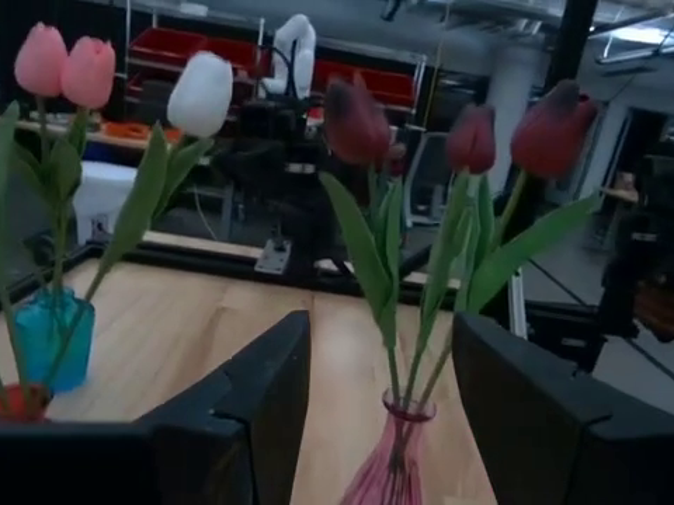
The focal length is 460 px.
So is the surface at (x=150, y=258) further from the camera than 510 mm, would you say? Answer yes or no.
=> Yes
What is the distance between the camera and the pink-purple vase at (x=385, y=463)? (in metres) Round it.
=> The depth is 0.30 m.
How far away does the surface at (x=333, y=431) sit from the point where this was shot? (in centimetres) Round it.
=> Estimated at 47 cm.
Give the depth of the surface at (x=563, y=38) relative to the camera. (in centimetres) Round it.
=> About 71 cm from the camera.
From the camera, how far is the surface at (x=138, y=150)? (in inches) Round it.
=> 105 in from the camera.
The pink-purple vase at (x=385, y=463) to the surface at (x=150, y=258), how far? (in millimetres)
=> The distance is about 636 mm.
